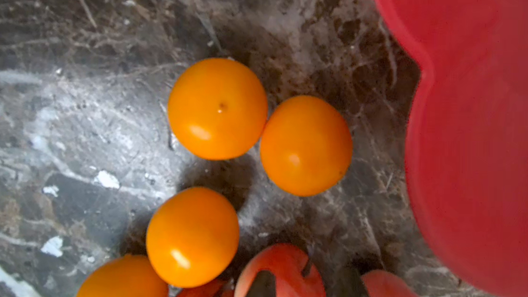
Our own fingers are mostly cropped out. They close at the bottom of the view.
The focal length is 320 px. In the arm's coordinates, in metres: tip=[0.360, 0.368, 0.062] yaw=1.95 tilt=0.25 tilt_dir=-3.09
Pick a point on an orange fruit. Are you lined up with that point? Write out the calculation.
Orange fruit: pixel (216, 101)
Going straight down, the gripper lands at: (298, 202)
Error right in the image: about -0.026 m
Error up in the image: about 0.050 m
Image right, in the arm's axes = (cos(yaw), sin(yaw)) = (cos(1.95), sin(1.95)) = (-0.370, 0.929)
Image up, in the arm's axes = (-sin(yaw), cos(yaw)) = (-0.929, -0.370)
Move = error right * image right + error up * image up = -0.026 * (-0.370, 0.929) + 0.050 * (-0.929, -0.370) = (-0.037, -0.043) m
Goal = tip + move = (0.360, 0.368) + (-0.037, -0.043) = (0.323, 0.325) m
Length of the move = sqrt((-0.037)^2 + (-0.043)^2) = 0.057 m
Lined up (within 0.02 m)? 0.057 >= 0.02, so no
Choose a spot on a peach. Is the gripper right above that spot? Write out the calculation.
Peach: pixel (282, 259)
Going straight down, the gripper lands at: (298, 202)
Error right in the image: about -0.006 m
Error up in the image: about -0.014 m
Image right, in the arm's axes = (cos(yaw), sin(yaw)) = (cos(1.95), sin(1.95)) = (-0.370, 0.929)
Image up, in the arm's axes = (-sin(yaw), cos(yaw)) = (-0.929, -0.370)
Move = error right * image right + error up * image up = -0.006 * (-0.370, 0.929) + (-0.014) * (-0.929, -0.370) = (0.015, 0.000) m
Goal = tip + move = (0.360, 0.368) + (0.015, 0.000) = (0.375, 0.368) m
Length of the move = sqrt(0.015^2 + 0.000^2) = 0.015 m
Lined up (within 0.02 m)? 0.015 < 0.02, so yes
